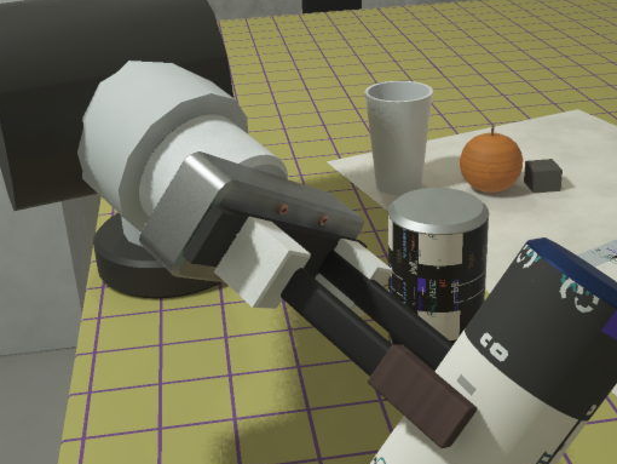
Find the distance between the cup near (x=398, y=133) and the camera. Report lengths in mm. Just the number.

851

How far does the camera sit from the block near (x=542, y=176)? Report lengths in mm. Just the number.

868

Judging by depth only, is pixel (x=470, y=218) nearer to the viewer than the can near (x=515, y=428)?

nope

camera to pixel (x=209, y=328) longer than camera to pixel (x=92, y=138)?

yep

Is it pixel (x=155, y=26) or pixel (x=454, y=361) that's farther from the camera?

pixel (x=155, y=26)

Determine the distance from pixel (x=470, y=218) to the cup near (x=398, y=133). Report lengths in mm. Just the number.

303

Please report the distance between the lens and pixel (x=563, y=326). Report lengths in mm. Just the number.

290

